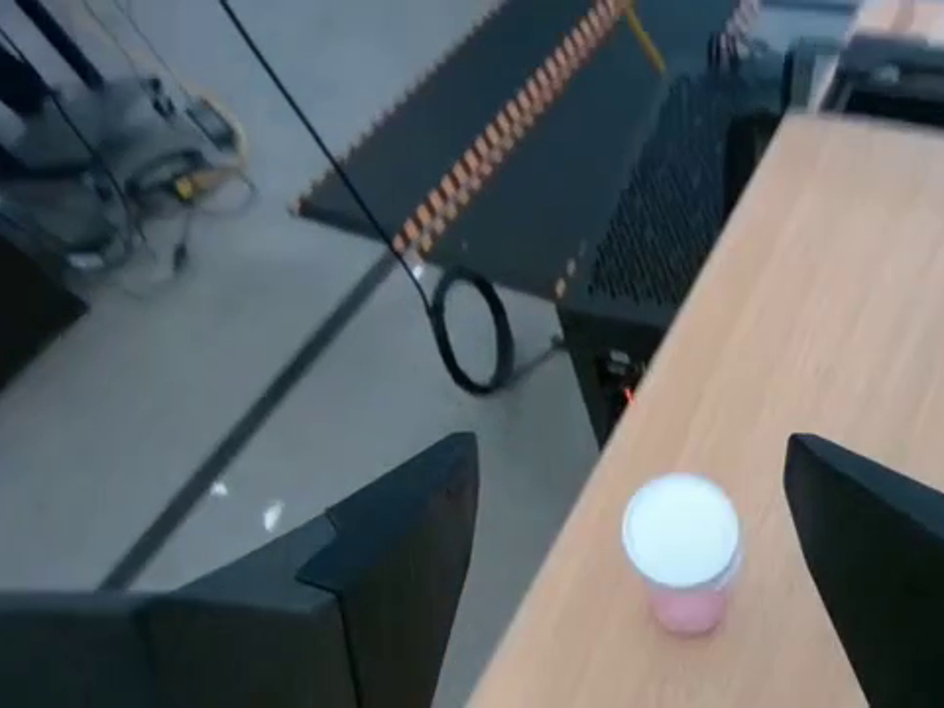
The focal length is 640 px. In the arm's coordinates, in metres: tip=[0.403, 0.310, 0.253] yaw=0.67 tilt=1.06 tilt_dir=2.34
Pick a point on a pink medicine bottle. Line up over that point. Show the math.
Pink medicine bottle: at (681, 551)
Going straight down, the gripper lands at: (650, 570)
Offset right in the picture: about 0.008 m
Offset up in the picture: about 0.004 m
Picture right, in the arm's axes = (cos(yaw), sin(yaw)) = (cos(0.67), sin(0.67)) = (0.784, 0.621)
Picture up, in the arm's axes = (-sin(yaw), cos(yaw)) = (-0.621, 0.784)
Move = offset right * picture right + offset up * picture up = 0.008 * (0.784, 0.621) + 0.004 * (-0.621, 0.784) = (0.004, 0.008) m
Goal = tip + move = (0.403, 0.310) + (0.004, 0.008) = (0.407, 0.318) m
Distance to move = sqrt(0.004^2 + 0.008^2) = 0.009 m
Lined up already (within 0.02 m)? 0.009 < 0.02, so yes
